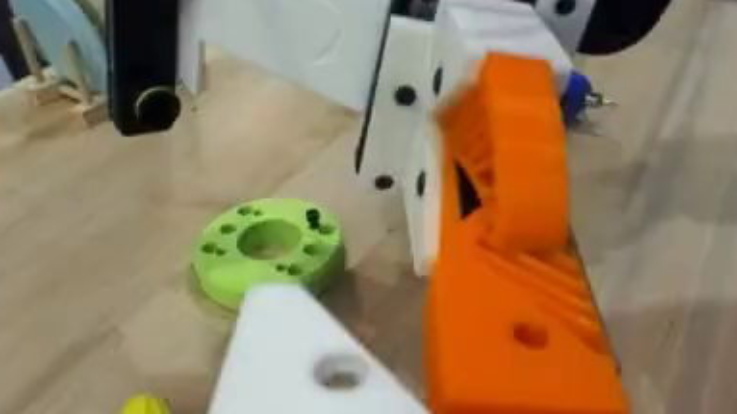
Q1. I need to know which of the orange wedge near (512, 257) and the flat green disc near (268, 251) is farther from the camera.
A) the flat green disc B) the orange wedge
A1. A

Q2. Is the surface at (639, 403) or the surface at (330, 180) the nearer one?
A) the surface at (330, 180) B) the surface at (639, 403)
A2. B

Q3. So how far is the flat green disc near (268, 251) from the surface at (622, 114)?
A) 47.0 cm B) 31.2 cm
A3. B

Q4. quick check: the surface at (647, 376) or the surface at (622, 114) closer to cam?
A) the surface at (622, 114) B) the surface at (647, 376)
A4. B

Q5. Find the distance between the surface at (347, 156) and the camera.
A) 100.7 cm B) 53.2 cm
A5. B

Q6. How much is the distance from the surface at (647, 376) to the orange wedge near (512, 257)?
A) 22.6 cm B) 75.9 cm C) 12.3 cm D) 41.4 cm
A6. A

